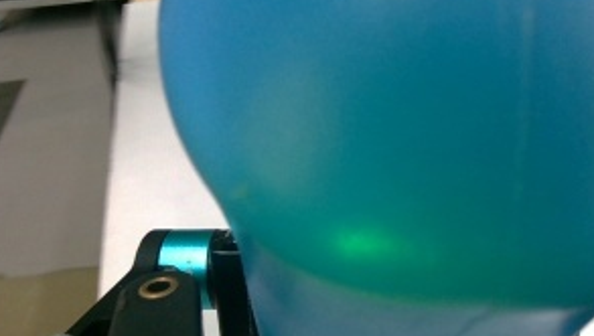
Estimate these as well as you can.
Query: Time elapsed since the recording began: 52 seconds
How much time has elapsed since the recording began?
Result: 52 seconds
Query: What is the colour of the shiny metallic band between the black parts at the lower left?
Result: Teal
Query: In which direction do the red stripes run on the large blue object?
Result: The large blue object has no red stripes.
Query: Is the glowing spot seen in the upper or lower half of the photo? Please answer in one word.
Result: Lower
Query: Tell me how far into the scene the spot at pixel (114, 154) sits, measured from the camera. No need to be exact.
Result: 0.36 m
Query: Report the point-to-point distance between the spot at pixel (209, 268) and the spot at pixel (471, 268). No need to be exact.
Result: 0.06 m
